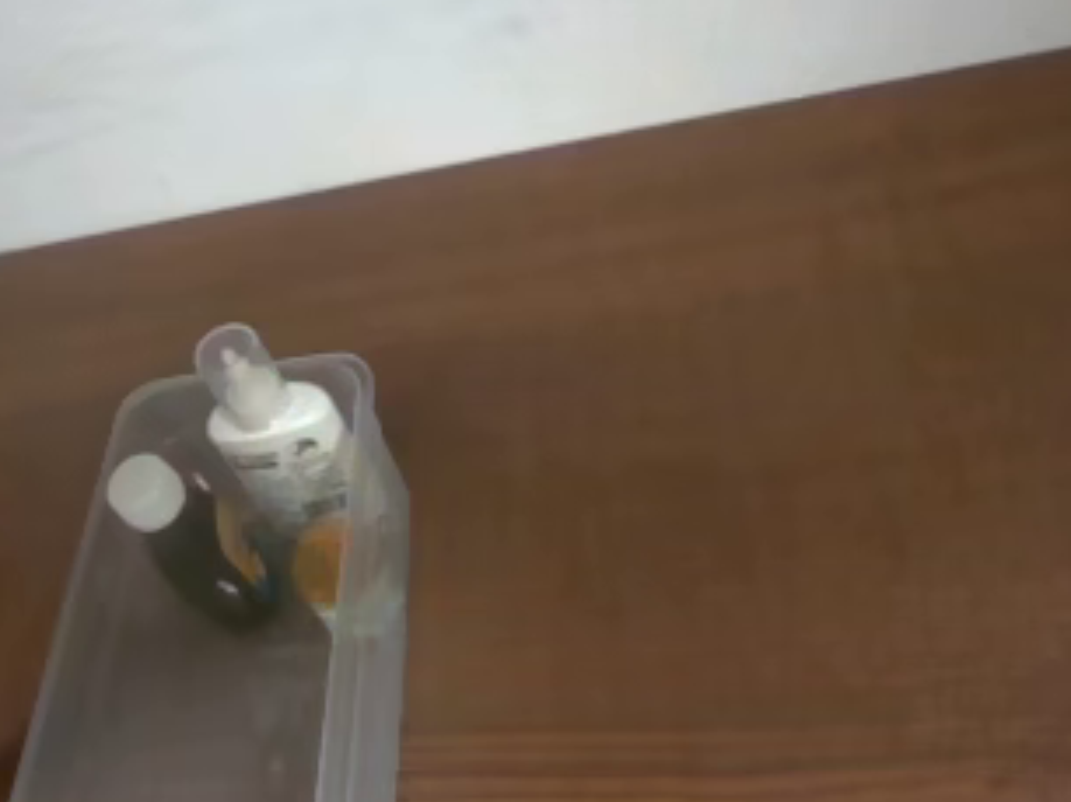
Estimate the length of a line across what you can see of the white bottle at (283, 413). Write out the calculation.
Physical size ~ 5.5 cm
Edge pixels: (225, 453), (321, 389)
Size in the image = sqrt((321 - 225)**2 + (453 - 389)**2) = 115 px
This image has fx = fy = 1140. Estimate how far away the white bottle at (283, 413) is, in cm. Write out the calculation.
Depth = focal length * physical size / size in the image = 1140 * 5.5 / 115 = 54.5 cm
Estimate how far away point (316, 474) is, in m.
0.546
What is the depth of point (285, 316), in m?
0.714
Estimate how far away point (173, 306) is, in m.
0.748
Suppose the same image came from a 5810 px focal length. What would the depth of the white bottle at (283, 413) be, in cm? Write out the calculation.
Depth = focal length * physical size / size in the image = 5810 * 5.5 / 115 = 277.9 cm
